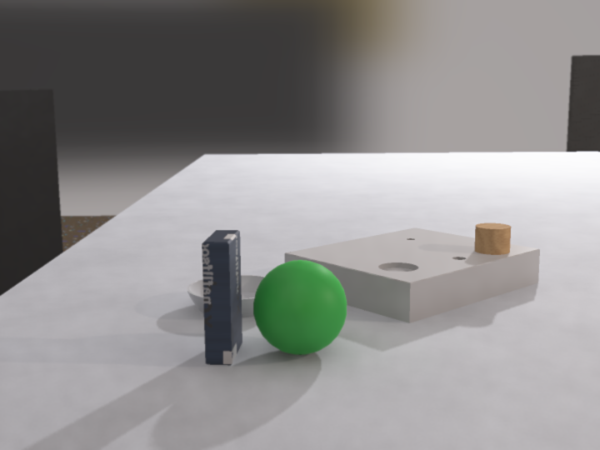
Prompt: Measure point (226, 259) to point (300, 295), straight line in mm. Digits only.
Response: 35

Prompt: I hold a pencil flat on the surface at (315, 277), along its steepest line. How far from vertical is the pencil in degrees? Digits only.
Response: 53

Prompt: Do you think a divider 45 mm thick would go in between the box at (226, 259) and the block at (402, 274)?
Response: yep

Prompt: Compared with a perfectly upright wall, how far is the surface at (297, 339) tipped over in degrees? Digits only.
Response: 25

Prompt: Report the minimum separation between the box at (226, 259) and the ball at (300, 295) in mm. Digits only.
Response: 7

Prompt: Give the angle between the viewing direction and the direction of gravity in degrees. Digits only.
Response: 80

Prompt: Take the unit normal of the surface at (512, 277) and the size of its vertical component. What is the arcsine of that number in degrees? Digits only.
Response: 0

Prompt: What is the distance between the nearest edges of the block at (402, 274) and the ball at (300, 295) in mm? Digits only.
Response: 49

